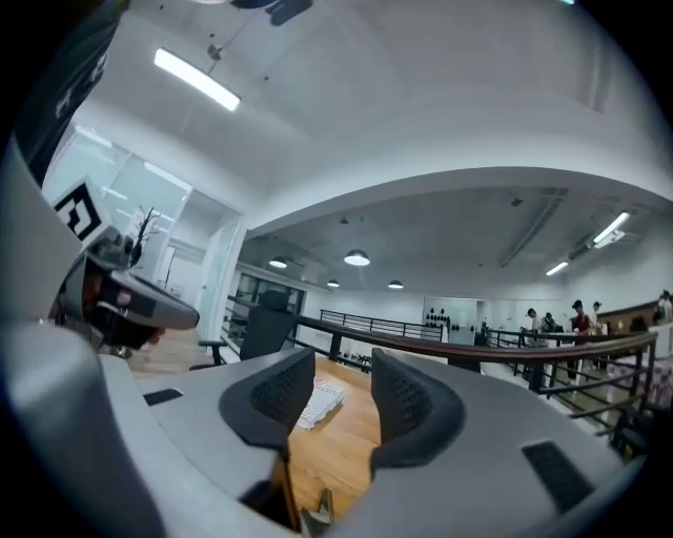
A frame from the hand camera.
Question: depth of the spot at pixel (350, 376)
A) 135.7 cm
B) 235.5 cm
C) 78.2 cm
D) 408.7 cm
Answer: C) 78.2 cm

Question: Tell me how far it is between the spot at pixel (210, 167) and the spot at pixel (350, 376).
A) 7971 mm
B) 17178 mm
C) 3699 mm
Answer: C) 3699 mm

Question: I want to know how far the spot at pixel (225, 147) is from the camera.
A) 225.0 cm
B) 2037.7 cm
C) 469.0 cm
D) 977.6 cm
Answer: A) 225.0 cm

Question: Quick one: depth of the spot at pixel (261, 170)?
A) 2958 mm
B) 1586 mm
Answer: A) 2958 mm

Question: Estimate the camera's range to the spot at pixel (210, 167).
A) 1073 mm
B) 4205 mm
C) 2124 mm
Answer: C) 2124 mm

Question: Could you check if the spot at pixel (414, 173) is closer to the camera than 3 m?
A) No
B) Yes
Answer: B) Yes

